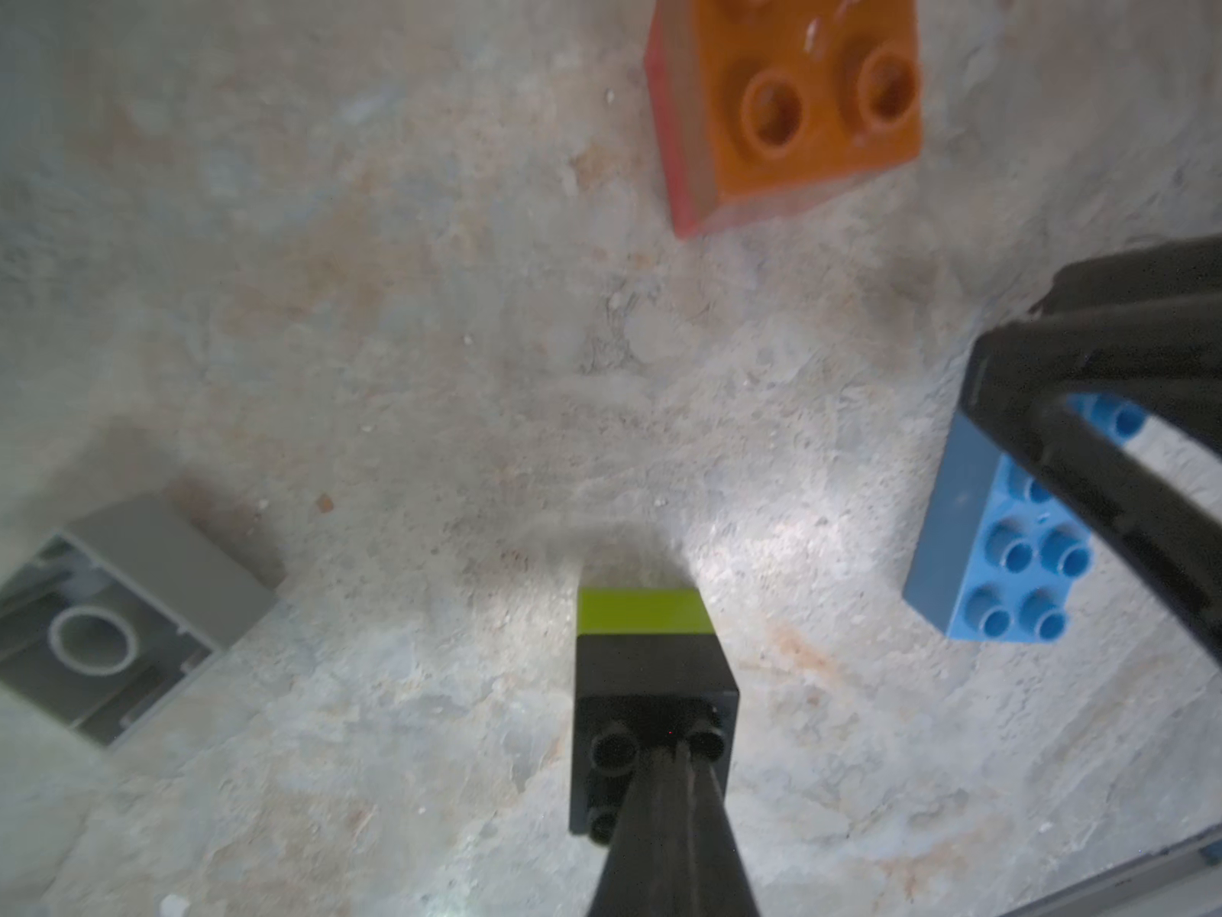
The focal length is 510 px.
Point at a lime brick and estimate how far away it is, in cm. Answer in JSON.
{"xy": [645, 611], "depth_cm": 11.5}
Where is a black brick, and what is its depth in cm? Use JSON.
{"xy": [648, 675], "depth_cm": 9.6}
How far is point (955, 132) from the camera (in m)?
0.106
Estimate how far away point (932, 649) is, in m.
0.145
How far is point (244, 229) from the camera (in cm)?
9.1
